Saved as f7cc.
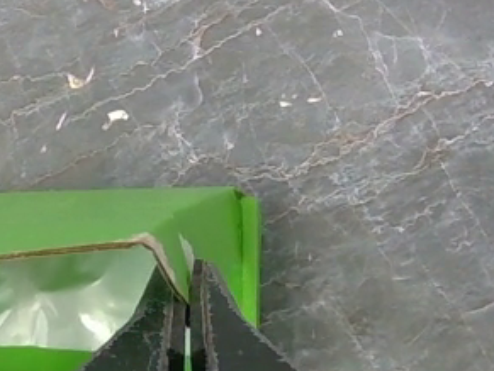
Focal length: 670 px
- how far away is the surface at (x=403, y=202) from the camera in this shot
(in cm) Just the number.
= 22.8
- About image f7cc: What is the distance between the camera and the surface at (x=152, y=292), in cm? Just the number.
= 12.5
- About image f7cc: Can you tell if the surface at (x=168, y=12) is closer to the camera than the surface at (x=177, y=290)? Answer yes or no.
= No.
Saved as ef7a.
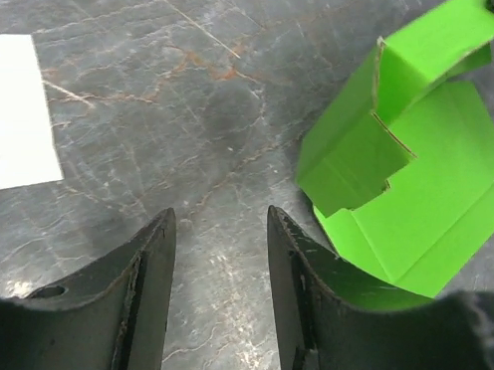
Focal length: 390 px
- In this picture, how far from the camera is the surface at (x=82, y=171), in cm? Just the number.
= 18.8
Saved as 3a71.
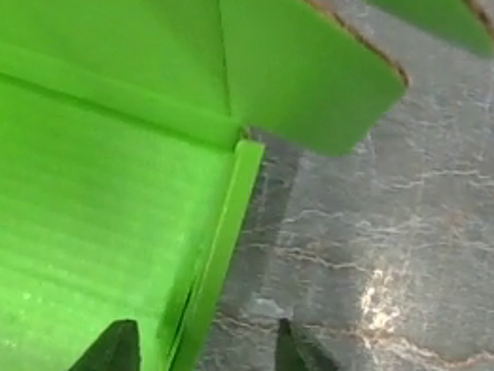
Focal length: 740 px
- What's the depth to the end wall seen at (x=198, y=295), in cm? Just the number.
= 15.9
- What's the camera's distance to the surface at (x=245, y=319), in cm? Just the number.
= 16.8
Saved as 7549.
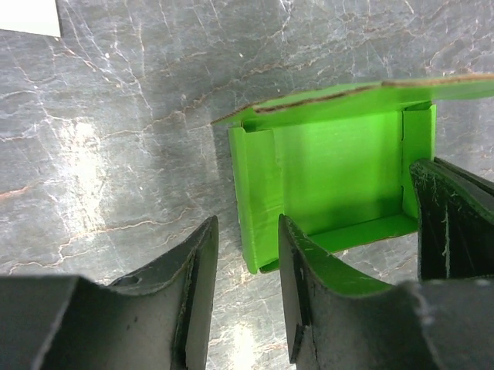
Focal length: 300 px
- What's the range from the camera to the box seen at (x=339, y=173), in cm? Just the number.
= 19.9
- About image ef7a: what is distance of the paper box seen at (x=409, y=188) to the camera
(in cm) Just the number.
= 25.0
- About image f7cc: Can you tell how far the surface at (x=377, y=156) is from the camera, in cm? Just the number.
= 23.5
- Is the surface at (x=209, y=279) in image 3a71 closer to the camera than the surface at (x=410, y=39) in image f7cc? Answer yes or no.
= Yes.
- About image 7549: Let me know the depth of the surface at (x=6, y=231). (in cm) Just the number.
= 15.0
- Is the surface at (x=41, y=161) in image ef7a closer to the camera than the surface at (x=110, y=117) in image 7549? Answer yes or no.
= No.
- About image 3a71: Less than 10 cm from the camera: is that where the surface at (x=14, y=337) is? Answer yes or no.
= No.
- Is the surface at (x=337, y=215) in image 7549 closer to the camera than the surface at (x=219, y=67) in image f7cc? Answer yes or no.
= Yes.
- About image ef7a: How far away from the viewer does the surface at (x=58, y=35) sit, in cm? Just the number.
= 19.4
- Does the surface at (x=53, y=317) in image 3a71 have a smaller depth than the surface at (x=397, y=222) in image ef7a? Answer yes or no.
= Yes.
